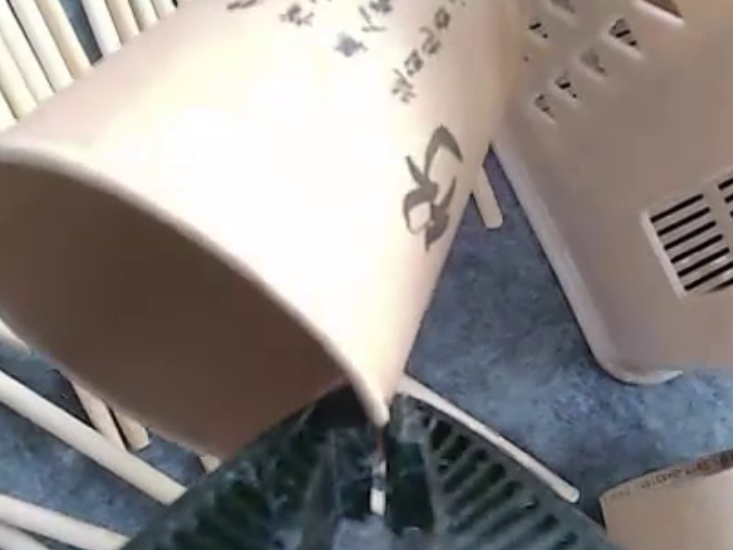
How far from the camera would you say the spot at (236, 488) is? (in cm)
About 10.2cm.
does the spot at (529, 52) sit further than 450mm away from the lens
No.
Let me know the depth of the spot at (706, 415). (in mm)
About 243mm.
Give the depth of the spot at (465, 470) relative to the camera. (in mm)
Maybe 105mm.
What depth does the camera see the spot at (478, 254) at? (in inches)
9.3in from the camera.
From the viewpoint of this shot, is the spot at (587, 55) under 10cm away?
No.
